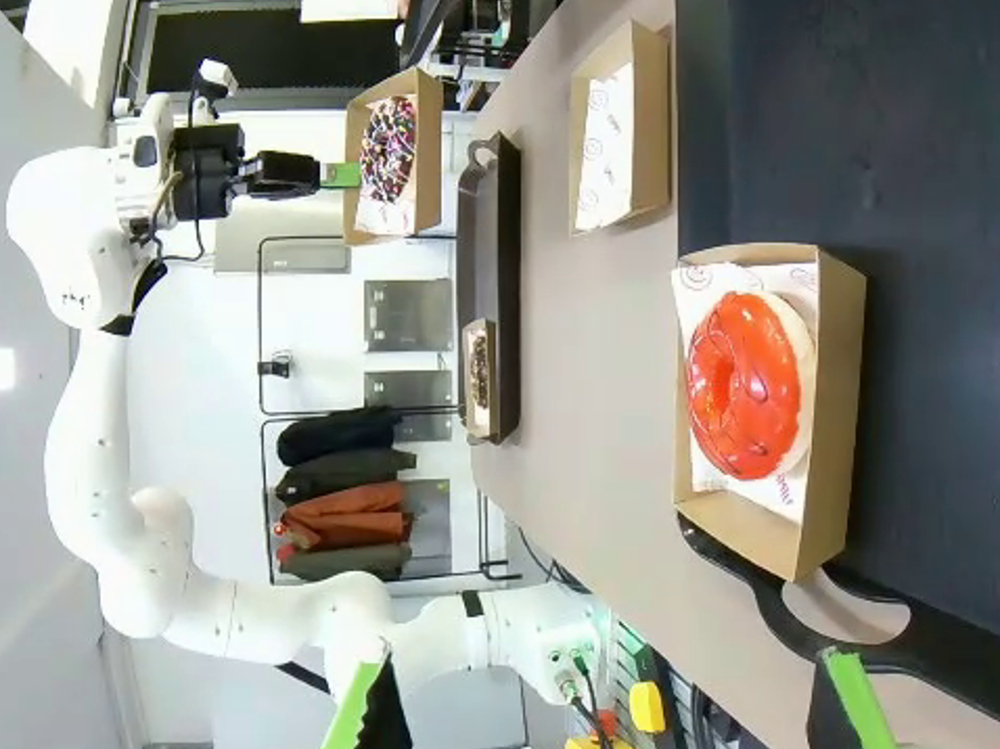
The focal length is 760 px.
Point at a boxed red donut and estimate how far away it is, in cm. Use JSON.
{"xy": [766, 310], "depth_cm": 33.5}
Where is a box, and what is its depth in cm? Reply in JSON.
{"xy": [785, 549], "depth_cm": 34.8}
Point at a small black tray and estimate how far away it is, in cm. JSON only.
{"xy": [488, 185], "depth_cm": 92.4}
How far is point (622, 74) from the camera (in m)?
0.527
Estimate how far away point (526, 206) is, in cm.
84.7
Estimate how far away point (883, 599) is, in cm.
30.8
